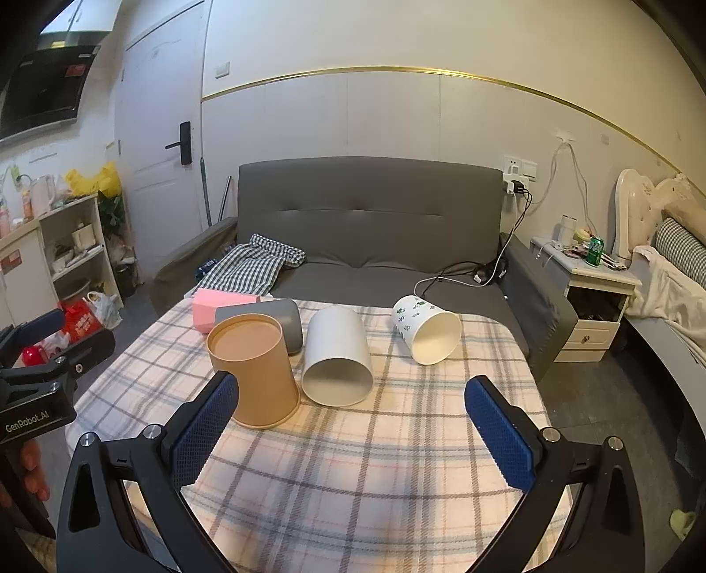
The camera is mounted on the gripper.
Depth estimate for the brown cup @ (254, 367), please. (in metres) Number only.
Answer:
0.208
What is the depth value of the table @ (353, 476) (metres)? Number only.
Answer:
0.196
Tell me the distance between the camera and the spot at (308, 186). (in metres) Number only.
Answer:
1.061
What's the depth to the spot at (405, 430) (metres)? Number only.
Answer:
0.240
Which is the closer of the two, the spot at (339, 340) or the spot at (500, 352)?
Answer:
spot at (339, 340)
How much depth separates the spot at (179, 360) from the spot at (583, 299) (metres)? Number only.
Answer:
0.572
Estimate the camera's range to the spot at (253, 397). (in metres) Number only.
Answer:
0.217
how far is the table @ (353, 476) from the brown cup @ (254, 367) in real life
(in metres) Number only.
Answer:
0.126
